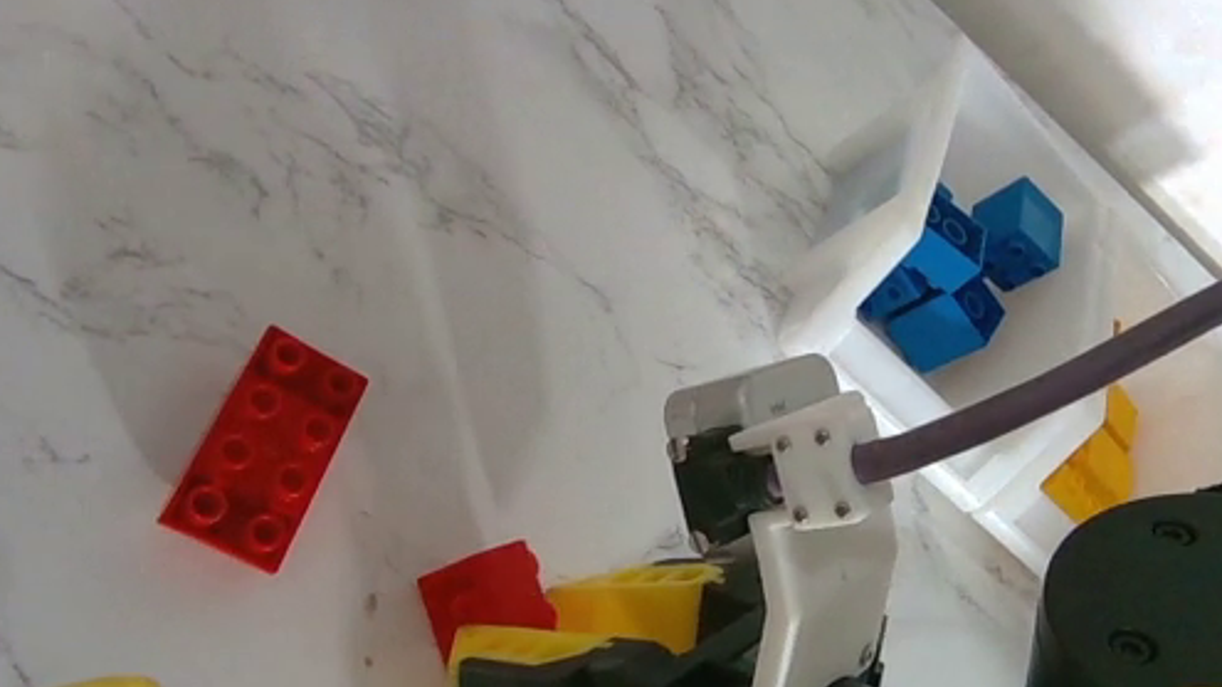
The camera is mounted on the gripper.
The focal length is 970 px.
1. The blue brick @ (1025,223) is fixed in place. Closer to the camera or farther from it: which way does the longer red lego @ (250,483) have to go to reach it?
[A] farther [B] closer
A
2. Pick the longer red lego @ (250,483) as your reference: is the blue brick @ (1025,223) to the left or to the right in the frame?
[A] left [B] right
B
3. Is the longer red lego @ (250,483) narrow enough for gripper fingers that max out at 2 inches?
[A] Yes [B] No
A
4. Direction in the image for moving the longer red lego @ (250,483) to the blue brick @ (1025,223)? Choose up or down.
[A] down [B] up
B
